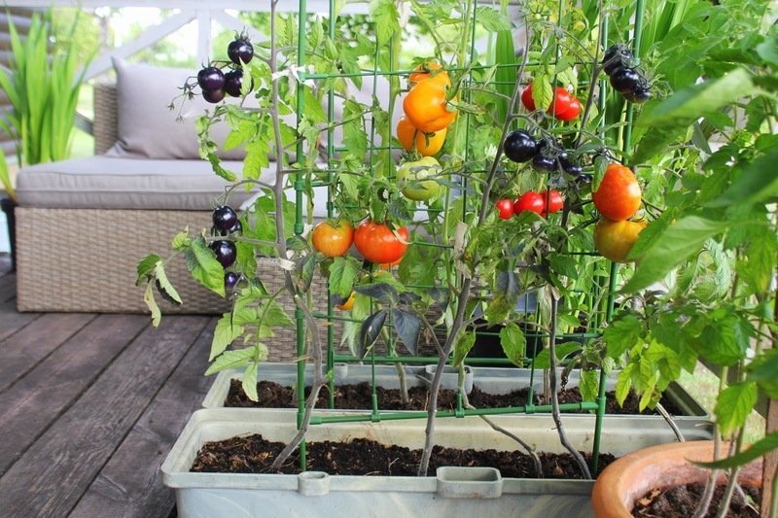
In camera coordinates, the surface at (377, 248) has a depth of 1.52 meters.
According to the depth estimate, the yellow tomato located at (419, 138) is 1.58 meters from the camera.
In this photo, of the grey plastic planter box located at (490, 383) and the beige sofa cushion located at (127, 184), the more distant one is the beige sofa cushion.
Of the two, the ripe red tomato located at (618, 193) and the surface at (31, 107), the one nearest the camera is the ripe red tomato located at (618, 193).
